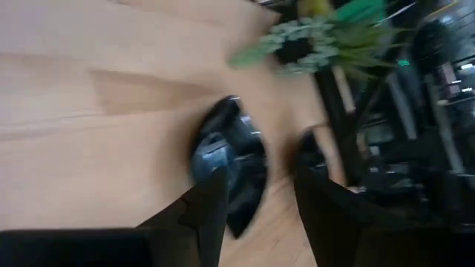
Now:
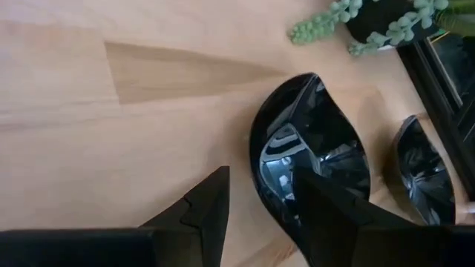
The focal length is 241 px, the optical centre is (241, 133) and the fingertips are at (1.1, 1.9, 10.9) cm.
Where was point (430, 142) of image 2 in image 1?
[318, 146]
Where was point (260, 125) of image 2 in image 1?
[198, 133]
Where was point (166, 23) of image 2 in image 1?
[136, 53]
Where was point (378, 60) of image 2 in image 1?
[295, 80]
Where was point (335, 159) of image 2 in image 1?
[248, 158]
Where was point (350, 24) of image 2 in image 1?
[276, 52]
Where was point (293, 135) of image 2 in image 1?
[221, 140]
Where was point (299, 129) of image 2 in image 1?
[225, 135]
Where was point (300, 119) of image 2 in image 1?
[227, 129]
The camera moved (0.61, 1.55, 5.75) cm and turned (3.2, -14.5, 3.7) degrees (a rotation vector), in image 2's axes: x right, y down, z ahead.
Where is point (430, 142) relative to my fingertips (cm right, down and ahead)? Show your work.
Same point in image 1: (318, 146)
Lens distortion: small
With the camera's turn undone = (318, 146) rotated by (-3.2, 14.5, -3.7) degrees = (395, 154)
Shift in x = 395 − 430 = -35 px
Pixels from centre = 395 − 241 = 154 px
Depth = (focal length × move right − pixels from centre × move ahead) ÷ shift = (241 × 0.61 − 154 × 5.75) ÷ (-35) = (147.01 − 885.5) ÷ (-35) = -738.49 ÷ (-35) = 21.1 cm
Right of the camera ≈ 16.8 cm
Down from the camera ≈ 0.8 cm
From the fingertips = (right, down, depth) − fingertips = (16.8, 0.8, 21.1) − (1.1, 1.9, 10.9) = (15.7, -1.1, 10.2) cm
Is that point where the fingertips would close? no
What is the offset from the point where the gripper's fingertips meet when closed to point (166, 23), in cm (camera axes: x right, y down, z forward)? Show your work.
Same point in image 1: (136, 53)
Lens distortion: small
With the camera's turn undone = (136, 53) rotated by (-3.2, 14.5, -3.7) degrees = (200, 77)
Shift in y = 77 − 23 = 54 px
Pixels from centre = 77 − 133 = -56 px
Depth = (focal length × move down − pixels from centre × move ahead) ÷ shift = (241 × 1.55 − (-56) × 5.75) ÷ 54 = (373.55 − (-322)) ÷ 54 = 695.55 ÷ 54 = 12.9 cm
Right of the camera = (x − centre x) × depth ÷ focal length = (166 − 241) × 12.9 ÷ 241 = -4.0 cm
Down from the camera = (y − centre y) × depth ÷ focal length = (23 − 133) × 12.9 ÷ 241 = -5.9 cm
From the fingertips = (right, down, depth) − fingertips = (-4.0, -5.9, 12.9) − (1.1, 1.9, 10.9) = (-5.1, -7.8, 2.0) cm
Is that point where the fingertips would close? no
